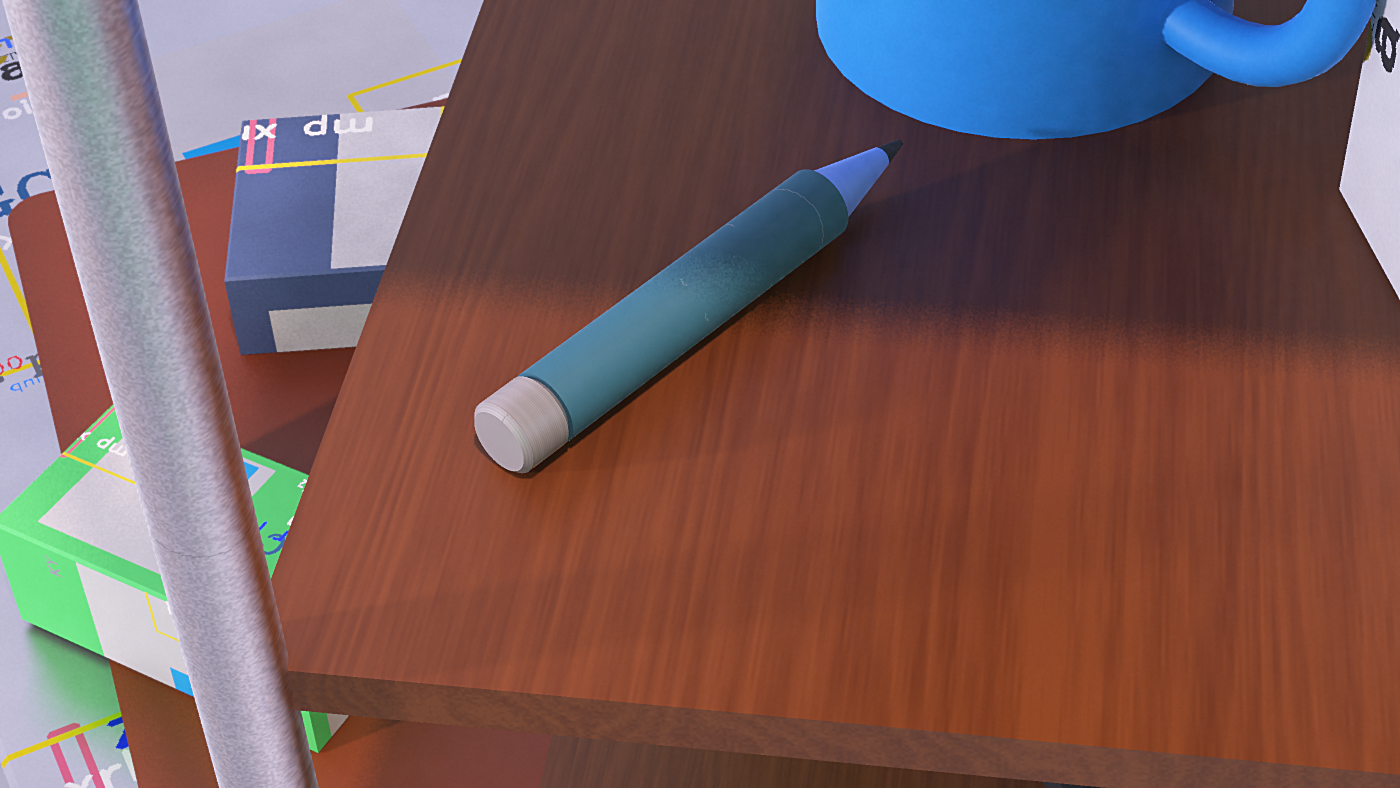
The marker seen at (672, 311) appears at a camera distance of 37.2 centimeters.
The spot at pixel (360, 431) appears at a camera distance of 37.1 centimeters.
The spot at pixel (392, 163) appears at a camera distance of 71.2 centimeters.
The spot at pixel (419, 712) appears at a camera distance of 34.0 centimeters.
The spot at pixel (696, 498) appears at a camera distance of 35.9 centimeters.
